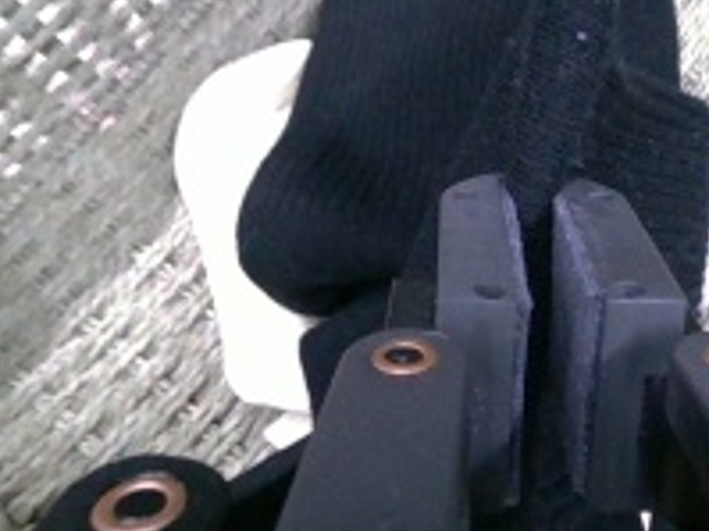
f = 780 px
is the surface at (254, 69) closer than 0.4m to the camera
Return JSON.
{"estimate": true}
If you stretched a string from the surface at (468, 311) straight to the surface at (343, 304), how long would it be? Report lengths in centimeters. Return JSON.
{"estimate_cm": 10.1}
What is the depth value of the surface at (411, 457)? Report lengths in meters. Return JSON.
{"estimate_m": 0.064}
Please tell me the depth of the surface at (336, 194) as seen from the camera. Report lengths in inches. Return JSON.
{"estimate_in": 7.2}
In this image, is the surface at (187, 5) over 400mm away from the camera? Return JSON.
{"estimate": false}
